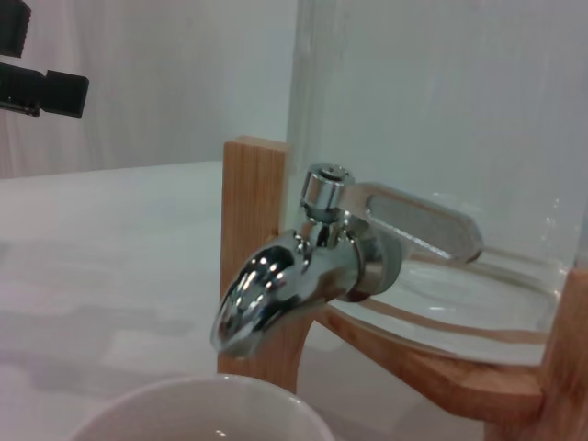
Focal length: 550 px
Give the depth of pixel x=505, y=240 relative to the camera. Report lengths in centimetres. 18.5 cm
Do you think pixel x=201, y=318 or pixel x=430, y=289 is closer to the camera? pixel x=430, y=289
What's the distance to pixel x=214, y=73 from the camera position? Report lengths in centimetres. 73.3 cm
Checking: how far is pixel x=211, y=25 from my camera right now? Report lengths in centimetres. 71.2 cm
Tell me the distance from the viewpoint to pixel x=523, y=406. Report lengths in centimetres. 18.6 cm
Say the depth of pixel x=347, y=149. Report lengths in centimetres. 19.2 cm
